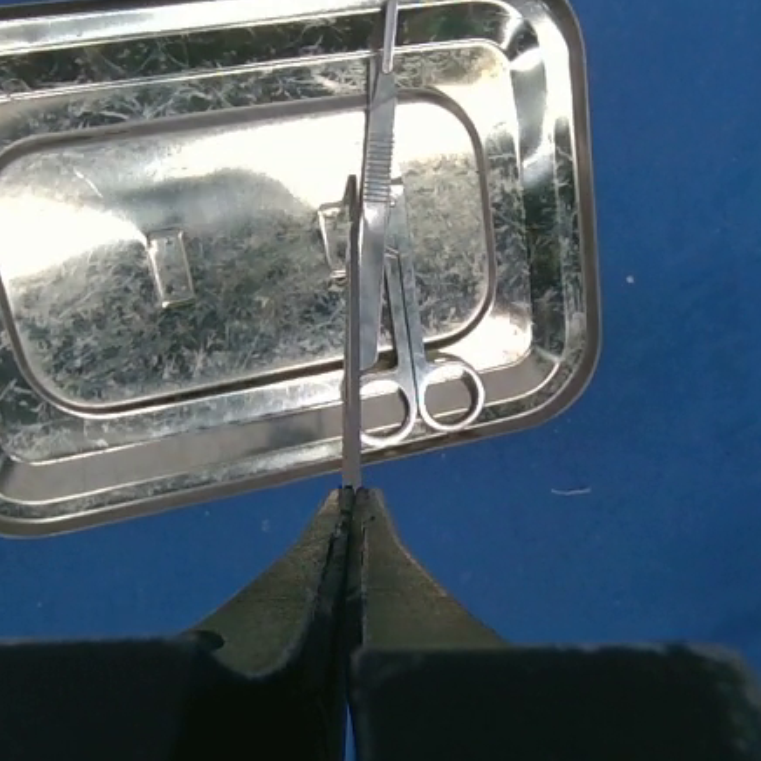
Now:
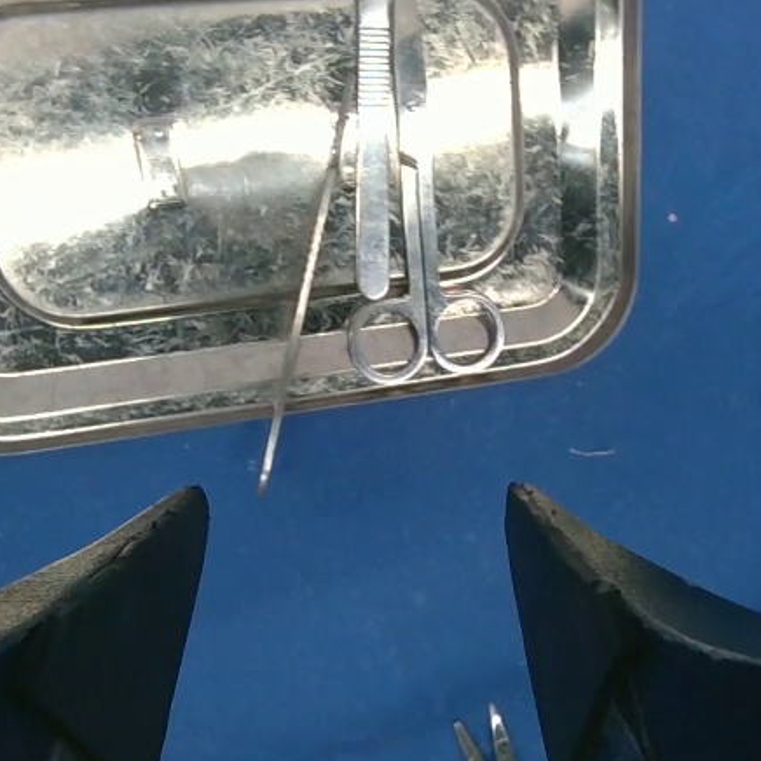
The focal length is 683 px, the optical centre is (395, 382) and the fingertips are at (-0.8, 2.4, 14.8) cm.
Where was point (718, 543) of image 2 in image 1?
[690, 564]
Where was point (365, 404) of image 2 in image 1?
[364, 466]
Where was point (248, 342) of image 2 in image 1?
[257, 418]
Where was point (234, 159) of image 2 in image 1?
[237, 260]
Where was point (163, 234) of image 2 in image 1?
[176, 329]
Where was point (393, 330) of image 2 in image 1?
[385, 397]
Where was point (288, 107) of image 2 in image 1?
[284, 211]
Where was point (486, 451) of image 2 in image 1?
[475, 498]
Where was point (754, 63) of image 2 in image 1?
[693, 141]
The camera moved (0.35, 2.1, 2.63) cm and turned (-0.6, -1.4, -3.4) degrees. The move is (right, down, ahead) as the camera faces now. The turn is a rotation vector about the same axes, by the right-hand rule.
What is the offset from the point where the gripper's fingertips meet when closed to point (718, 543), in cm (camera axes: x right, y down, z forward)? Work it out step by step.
In image 1: (690, 564)
Lens distortion: small
With the camera's turn undone = (690, 564) rotated by (0.6, 1.4, 3.4) degrees = (698, 576)
Disparity in y = 576 - 543 = 33 px
Pixels from centre = 576 - 382 = 194 px
Depth = (focal length · move down - pixels from centre · move ahead) / disparity = (683 · 2.1 - 194 · 2.63) / 33 = (1434.3 - 510.22) / 33 = 924.08 / 33 = 28.0 cm
Right of the camera = (x - centre x) · depth / focal length = (718 - 395) · 28.0 / 683 = 13.2 cm
Down from the camera = (y - centre y) · depth / focal length = (543 - 382) · 28.0 / 683 = 6.6 cm
Offset = (right, down, depth) - fingertips = (13.2, 6.6, 28.0) - (-0.8, 2.4, 14.8) = (14.0, 4.2, 13.2) cm
If I closed now, would that point be between the fingertips? no
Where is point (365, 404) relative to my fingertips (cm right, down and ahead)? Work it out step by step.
In image 1: (364, 466)
Lens distortion: small
With the camera's turn undone = (364, 466) rotated by (0.6, 1.4, 3.4) degrees = (376, 457)
Disparity in y = 457 - 404 = 53 px
Pixels from centre = 457 - 382 = 75 px
Depth = (focal length · move down - pixels from centre · move ahead) / disparity = (683 · 2.1 - 75 · 2.63) / 53 = (1434.3 - 197.25) / 53 = 1237.05 / 53 = 23.3 cm
Right of the camera = (x - centre x) · depth / focal length = (365 - 395) · 23.3 / 683 = -1.0 cm
Down from the camera = (y - centre y) · depth / focal length = (404 - 382) · 23.3 / 683 = 0.8 cm
Offset = (right, down, depth) - fingertips = (-1.0, 0.8, 23.3) - (-0.8, 2.4, 14.8) = (-0.2, -1.6, 8.5) cm
If I closed now, would that point be between the fingertips? no
